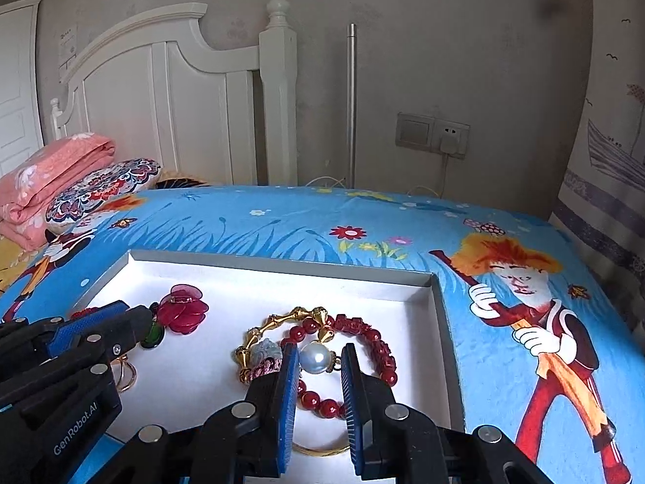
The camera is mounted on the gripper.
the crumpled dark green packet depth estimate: not in view
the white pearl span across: 0.014 m
